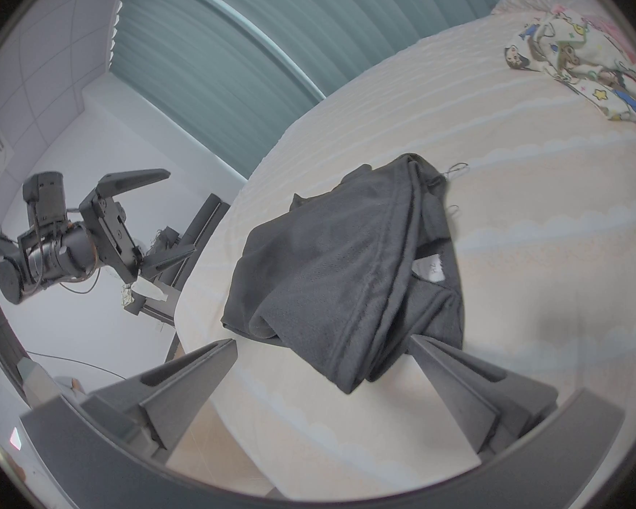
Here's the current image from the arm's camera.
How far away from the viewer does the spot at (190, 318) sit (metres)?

0.444 metres

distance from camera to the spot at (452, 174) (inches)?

5.6 inches

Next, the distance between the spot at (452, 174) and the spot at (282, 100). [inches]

70.2 inches

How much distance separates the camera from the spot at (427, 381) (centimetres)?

8.6 centimetres

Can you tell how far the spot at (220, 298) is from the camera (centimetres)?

35.8 centimetres

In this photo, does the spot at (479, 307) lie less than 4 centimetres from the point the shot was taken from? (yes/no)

No

